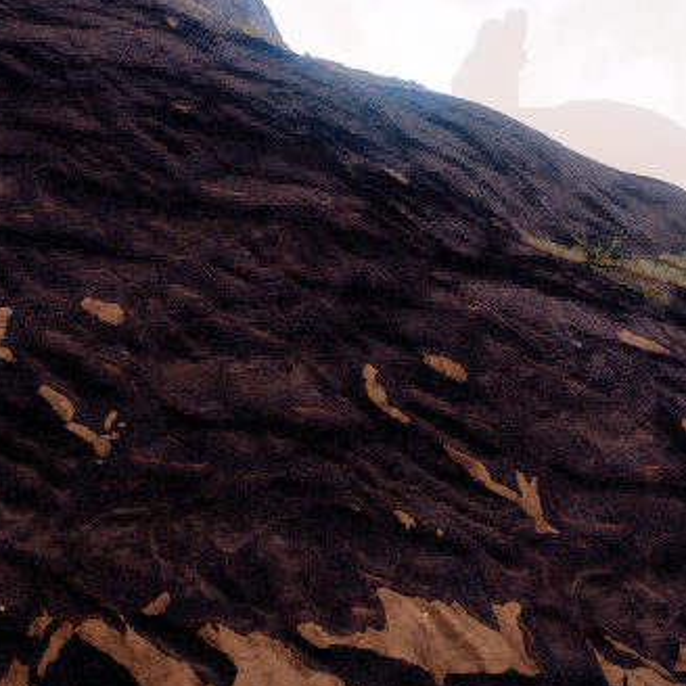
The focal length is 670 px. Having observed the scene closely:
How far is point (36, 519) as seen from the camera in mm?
3749

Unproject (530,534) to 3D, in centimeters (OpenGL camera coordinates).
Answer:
(122, -124, -484)

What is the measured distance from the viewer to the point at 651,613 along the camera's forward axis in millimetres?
4588

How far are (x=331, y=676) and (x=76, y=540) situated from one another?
1515 mm

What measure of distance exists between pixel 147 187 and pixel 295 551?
4.40 m

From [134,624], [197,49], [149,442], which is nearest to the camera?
[134,624]

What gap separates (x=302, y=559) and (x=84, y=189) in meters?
4.47

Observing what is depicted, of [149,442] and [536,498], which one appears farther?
[536,498]

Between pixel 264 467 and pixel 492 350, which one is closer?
pixel 264 467

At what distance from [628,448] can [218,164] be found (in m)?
5.09

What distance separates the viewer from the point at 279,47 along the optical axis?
12.4 m

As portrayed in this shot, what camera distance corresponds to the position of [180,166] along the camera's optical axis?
7.36 meters

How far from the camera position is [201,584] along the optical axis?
147 inches

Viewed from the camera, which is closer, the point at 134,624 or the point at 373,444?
the point at 134,624

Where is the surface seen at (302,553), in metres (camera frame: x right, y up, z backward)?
(-0.26, -1.21, -4.12)

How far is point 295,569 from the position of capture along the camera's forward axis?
4.01 meters

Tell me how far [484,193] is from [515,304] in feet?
12.8

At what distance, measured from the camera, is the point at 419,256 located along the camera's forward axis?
746 cm

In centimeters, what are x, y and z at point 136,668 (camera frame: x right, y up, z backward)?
(-98, -150, -325)

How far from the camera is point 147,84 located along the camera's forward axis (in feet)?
27.8

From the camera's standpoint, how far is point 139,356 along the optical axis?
16.8 ft

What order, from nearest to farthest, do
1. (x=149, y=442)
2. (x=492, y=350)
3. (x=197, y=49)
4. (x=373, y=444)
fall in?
(x=149, y=442), (x=373, y=444), (x=492, y=350), (x=197, y=49)

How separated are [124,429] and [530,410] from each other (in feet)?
11.3
